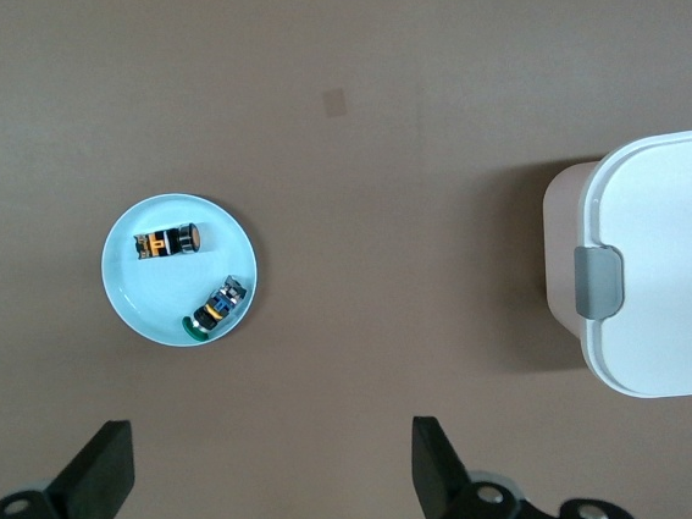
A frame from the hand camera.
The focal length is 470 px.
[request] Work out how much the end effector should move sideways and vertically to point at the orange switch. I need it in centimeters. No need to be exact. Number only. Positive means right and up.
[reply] -15, 4
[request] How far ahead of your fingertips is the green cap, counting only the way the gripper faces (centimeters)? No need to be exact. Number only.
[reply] 38
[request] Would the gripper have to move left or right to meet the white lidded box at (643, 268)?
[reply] right
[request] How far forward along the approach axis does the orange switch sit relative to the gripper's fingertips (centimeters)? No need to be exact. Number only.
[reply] 37
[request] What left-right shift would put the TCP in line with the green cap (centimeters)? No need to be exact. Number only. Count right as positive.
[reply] -10
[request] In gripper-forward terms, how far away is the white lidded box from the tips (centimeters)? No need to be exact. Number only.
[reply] 24
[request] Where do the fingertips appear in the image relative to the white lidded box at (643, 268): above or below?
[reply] below
